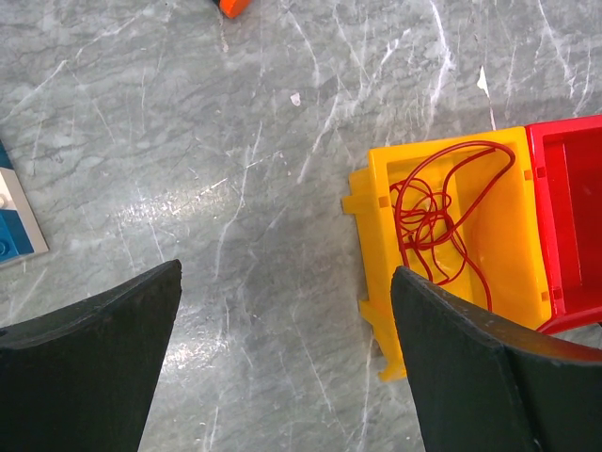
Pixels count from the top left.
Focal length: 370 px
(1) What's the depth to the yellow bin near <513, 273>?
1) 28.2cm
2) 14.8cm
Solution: 1) 28.2cm
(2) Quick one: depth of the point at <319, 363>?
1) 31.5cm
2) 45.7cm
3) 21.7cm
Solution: 1) 31.5cm
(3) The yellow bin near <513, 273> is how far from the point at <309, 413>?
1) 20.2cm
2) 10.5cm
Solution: 1) 20.2cm
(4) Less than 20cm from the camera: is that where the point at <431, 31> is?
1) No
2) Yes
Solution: 1) No
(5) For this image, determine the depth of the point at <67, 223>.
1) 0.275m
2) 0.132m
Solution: 1) 0.275m
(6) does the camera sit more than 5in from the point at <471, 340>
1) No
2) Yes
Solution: 1) No
